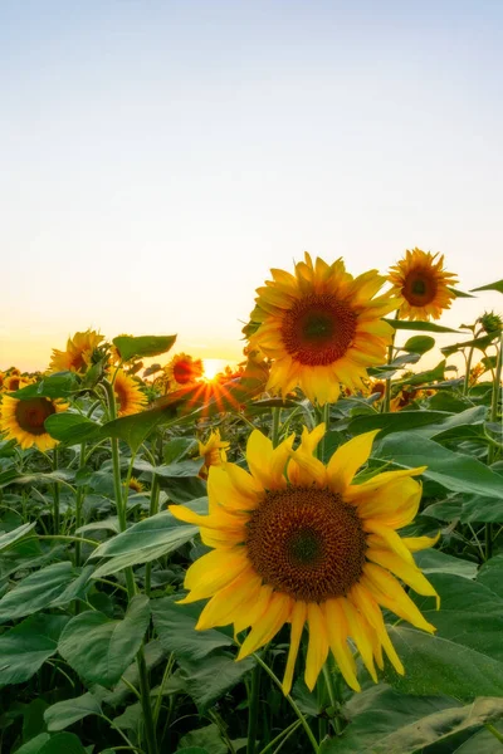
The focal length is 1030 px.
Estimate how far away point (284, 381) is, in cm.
137.0
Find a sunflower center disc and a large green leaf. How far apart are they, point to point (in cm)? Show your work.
Sunflower center disc: at (307, 543), depth ≈ 97.1 cm
Large green leaf: at (105, 642), depth ≈ 111.4 cm
Difference in the image plane ≈ 24.7 cm
Depth difference = 111.4 - 97.1 = 14.3 cm
Straight-line distance = √(difference in the image plane² + depth difference²) = √(24.7² + 14.3²) = 28.5 cm
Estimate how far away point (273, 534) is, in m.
0.978
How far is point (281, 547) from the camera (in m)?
0.981
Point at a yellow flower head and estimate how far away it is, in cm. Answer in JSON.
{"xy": [308, 553], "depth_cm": 97.1}
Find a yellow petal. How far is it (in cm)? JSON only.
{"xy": [340, 641], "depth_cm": 96.5}
